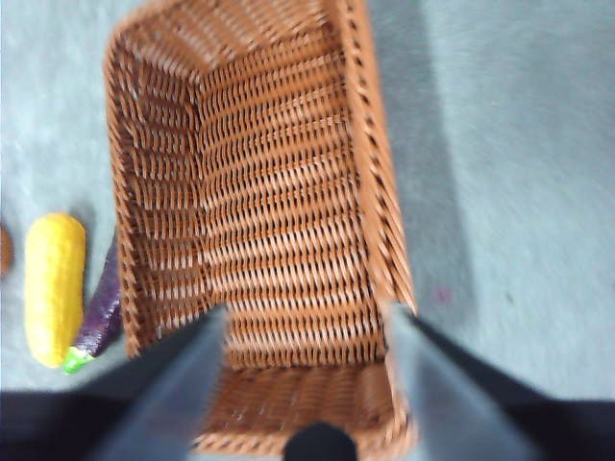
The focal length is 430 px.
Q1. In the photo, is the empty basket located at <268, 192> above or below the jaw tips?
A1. In the photo, the empty basket located at <268, 192> is above the jaw tips.

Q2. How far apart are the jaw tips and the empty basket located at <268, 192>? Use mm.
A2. I estimate 190 millimetres.

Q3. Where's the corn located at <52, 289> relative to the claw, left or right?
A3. That's left.

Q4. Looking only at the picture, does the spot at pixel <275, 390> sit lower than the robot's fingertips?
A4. Yes.

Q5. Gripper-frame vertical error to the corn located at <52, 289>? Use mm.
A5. The gripper should go 109 millimetres down.

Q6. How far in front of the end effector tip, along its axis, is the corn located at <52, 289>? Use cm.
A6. Still 22.1 centimetres.

